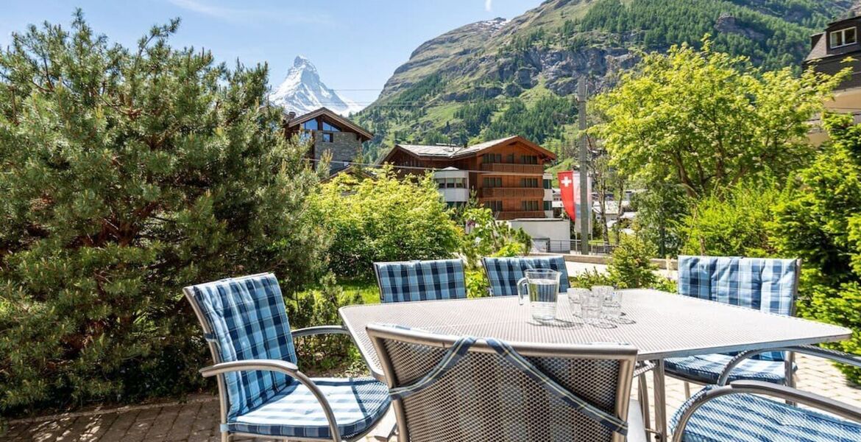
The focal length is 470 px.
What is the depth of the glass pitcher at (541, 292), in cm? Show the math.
Opposite edges: (538, 268), (538, 322)
Physical size ~ 21.8 cm
Apparent size = 322 - 268 = 54 px
Depth = focal length * physical size / apparent size = 470 * 21.8 / 54 = 189.7 cm
